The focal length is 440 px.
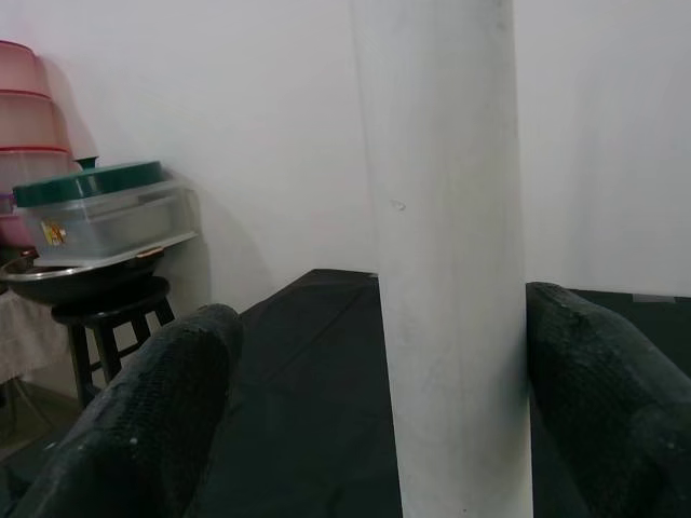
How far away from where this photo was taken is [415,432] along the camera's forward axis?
0.092 metres

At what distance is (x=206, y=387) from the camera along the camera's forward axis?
78mm

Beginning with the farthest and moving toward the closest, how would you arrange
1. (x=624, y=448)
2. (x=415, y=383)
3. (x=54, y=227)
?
(x=54, y=227)
(x=415, y=383)
(x=624, y=448)

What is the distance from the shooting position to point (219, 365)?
0.084 m

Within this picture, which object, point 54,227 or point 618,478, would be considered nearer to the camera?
point 618,478

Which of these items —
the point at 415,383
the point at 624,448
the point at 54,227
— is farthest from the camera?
the point at 54,227

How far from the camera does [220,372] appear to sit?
85 mm

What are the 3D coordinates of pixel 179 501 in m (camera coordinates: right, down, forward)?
(-0.026, 0.037, 0.067)

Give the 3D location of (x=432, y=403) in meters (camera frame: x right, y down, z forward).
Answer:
(0.017, 0.029, 0.087)

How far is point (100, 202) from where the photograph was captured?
0.851 meters

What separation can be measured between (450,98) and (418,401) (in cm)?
5.8

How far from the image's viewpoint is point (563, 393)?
0.246ft

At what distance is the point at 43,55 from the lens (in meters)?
1.025

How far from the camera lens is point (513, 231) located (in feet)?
0.267

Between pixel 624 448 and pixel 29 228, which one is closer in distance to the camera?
pixel 624 448

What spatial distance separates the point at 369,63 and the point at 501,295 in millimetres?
48

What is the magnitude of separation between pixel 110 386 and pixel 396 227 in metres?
0.056

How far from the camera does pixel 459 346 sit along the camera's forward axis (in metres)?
0.083

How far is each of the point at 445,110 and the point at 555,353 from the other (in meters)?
0.046

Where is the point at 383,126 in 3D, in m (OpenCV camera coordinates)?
(0.006, -0.023, 0.078)

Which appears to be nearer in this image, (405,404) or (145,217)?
(405,404)

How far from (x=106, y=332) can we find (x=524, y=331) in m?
0.995

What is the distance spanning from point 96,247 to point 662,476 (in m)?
0.960
